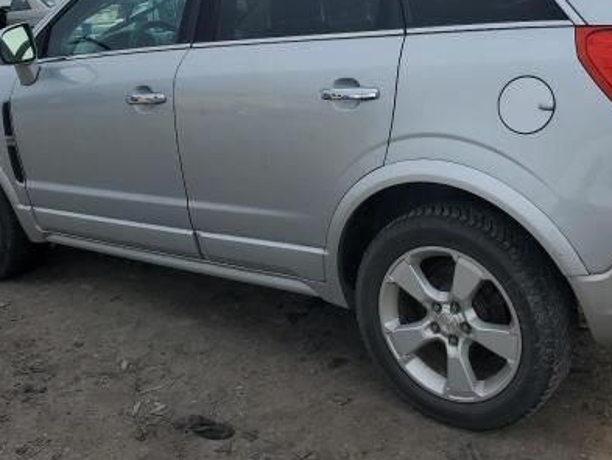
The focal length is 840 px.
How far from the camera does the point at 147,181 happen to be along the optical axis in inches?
145

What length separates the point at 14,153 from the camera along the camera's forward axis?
14.1 ft

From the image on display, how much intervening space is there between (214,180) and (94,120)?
0.76 metres

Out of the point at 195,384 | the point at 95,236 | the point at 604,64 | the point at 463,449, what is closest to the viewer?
the point at 604,64

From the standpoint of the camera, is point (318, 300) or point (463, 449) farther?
point (318, 300)

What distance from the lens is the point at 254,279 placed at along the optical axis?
3.49 meters

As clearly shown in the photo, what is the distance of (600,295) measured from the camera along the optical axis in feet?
8.16

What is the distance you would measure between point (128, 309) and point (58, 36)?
1.36 meters

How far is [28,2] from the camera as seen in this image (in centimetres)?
1808

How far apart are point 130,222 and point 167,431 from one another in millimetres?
1087

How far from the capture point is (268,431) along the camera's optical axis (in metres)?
3.07

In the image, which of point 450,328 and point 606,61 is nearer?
point 606,61

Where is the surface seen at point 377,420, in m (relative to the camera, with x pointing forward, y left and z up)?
(3.07, -0.26, -0.68)

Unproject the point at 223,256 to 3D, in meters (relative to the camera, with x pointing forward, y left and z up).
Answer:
(3.54, 0.34, -0.11)

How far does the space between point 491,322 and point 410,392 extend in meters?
0.42

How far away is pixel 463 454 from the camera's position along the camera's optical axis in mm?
2814

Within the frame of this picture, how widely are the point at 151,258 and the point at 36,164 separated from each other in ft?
2.68

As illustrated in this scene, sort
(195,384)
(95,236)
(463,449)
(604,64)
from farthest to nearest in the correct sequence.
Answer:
(95,236) → (195,384) → (463,449) → (604,64)

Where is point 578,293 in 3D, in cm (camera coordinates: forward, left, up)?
(253, -83, -20)

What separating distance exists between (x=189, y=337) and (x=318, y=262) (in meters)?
0.97

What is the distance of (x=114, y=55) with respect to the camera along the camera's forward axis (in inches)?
148

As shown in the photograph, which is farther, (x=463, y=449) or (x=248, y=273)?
(x=248, y=273)

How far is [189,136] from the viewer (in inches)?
135
